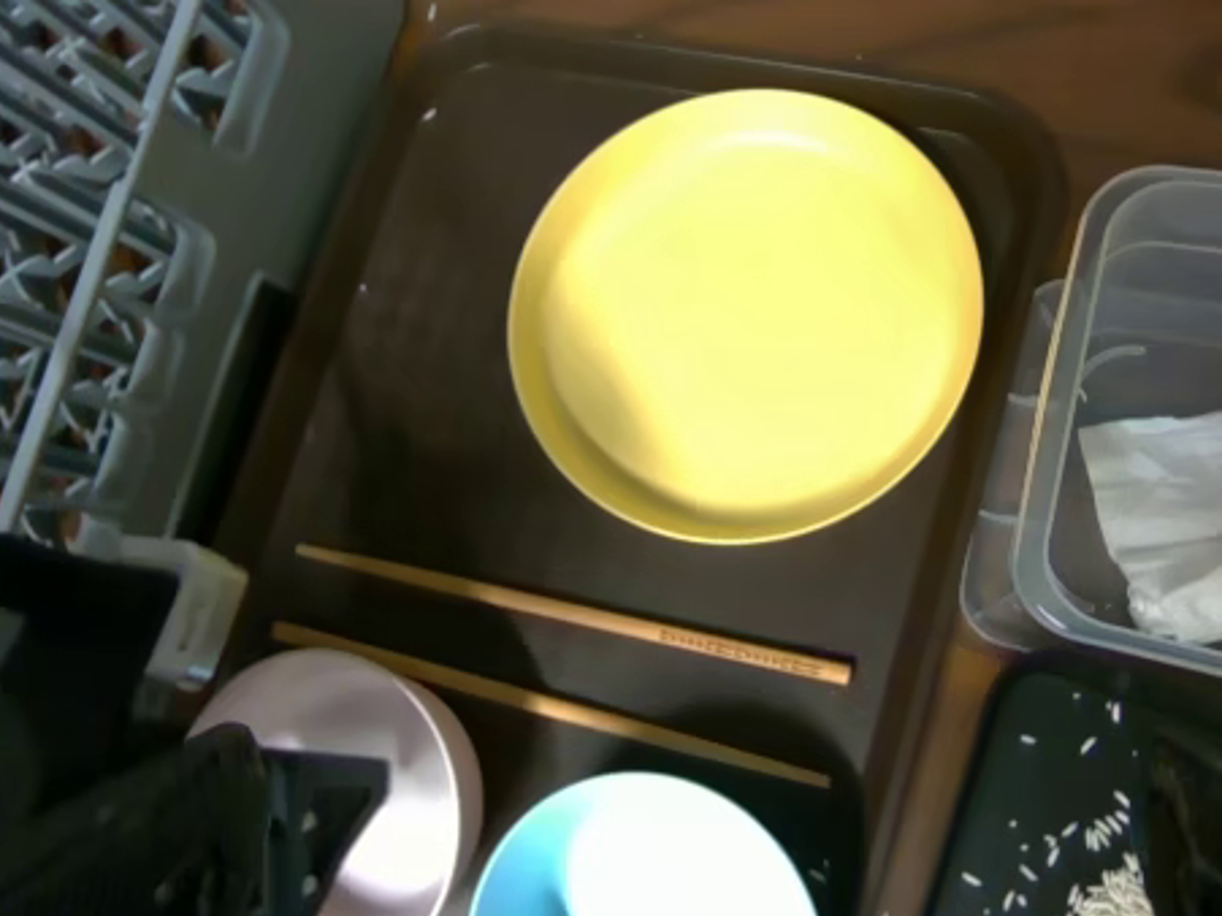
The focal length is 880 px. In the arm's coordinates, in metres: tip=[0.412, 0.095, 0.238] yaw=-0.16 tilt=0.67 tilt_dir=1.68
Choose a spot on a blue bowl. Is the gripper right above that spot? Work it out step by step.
Blue bowl: pixel (638, 882)
Spot straight below the gripper: (826, 713)
Error right in the image ~ -0.070 m
Error up in the image ~ -0.061 m
Image right, in the arm's axes = (cos(yaw), sin(yaw)) = (cos(-0.16), sin(-0.16)) = (0.987, -0.159)
Image up, in the arm's axes = (-sin(yaw), cos(yaw)) = (0.159, 0.987)
Move = error right * image right + error up * image up = -0.070 * (0.987, -0.159) + (-0.061) * (0.159, 0.987) = (-0.079, -0.049) m
Goal = tip + move = (0.412, 0.095) + (-0.079, -0.049) = (0.333, 0.046) m
Distance to move = sqrt((-0.079)**2 + (-0.049)**2) = 0.093 m
Lined up (within 0.02 m)? 0.093 >= 0.02, so no
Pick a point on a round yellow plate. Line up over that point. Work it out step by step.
Round yellow plate: pixel (746, 299)
Spot straight below the gripper: (826, 713)
Error right in the image ~ -0.028 m
Error up in the image ~ 0.165 m
Image right, in the arm's axes = (cos(yaw), sin(yaw)) = (cos(-0.16), sin(-0.16)) = (0.987, -0.159)
Image up, in the arm's axes = (-sin(yaw), cos(yaw)) = (0.159, 0.987)
Move = error right * image right + error up * image up = -0.028 * (0.987, -0.159) + 0.165 * (0.159, 0.987) = (-0.001, 0.167) m
Goal = tip + move = (0.412, 0.095) + (-0.001, 0.167) = (0.411, 0.262) m
Distance to move = sqrt((-0.001)**2 + 0.167**2) = 0.167 m
Lined up to begin with (within 0.02 m)? 0.167 >= 0.02, so no
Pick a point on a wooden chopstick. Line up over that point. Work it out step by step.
Wooden chopstick: pixel (681, 638)
Spot straight below the gripper: (826, 713)
Error right in the image ~ -0.055 m
Error up in the image ~ 0.028 m
Image right, in the arm's axes = (cos(yaw), sin(yaw)) = (cos(-0.16), sin(-0.16)) = (0.987, -0.159)
Image up, in the arm's axes = (-sin(yaw), cos(yaw)) = (0.159, 0.987)
Move = error right * image right + error up * image up = -0.055 * (0.987, -0.159) + 0.028 * (0.159, 0.987) = (-0.050, 0.036) m
Goal = tip + move = (0.412, 0.095) + (-0.050, 0.036) = (0.362, 0.131) m
Distance to move = sqrt((-0.050)**2 + 0.036**2) = 0.062 m
Lined up to begin with (within 0.02 m)? 0.062 >= 0.02, so no
